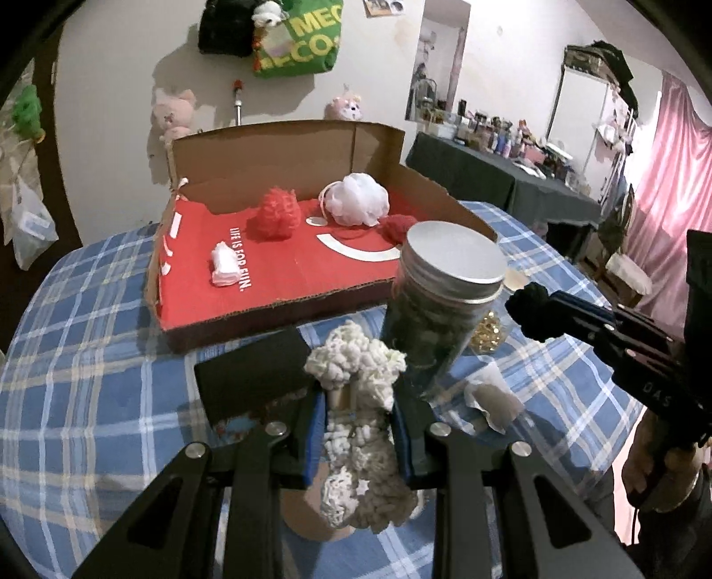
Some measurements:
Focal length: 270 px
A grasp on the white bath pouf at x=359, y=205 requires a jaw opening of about 100 millimeters.
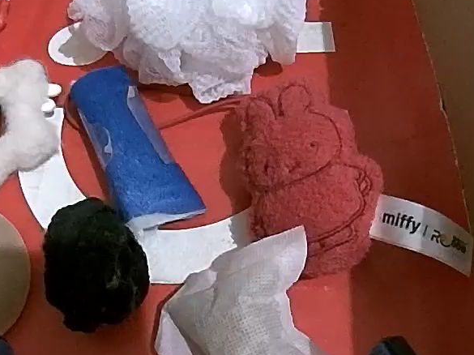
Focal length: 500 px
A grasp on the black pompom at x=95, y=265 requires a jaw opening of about 33 millimeters.
